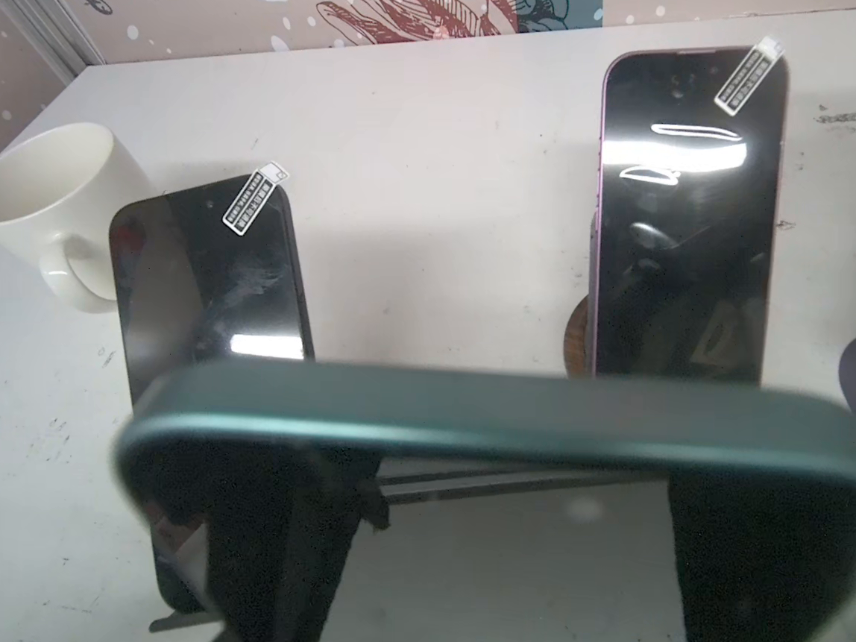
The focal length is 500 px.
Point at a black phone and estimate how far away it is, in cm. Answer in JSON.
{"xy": [203, 257], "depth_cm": 19.2}
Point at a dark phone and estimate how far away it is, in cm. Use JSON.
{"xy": [681, 248], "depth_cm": 21.1}
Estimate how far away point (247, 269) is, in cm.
19.0
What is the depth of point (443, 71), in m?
0.476
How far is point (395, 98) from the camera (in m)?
0.461
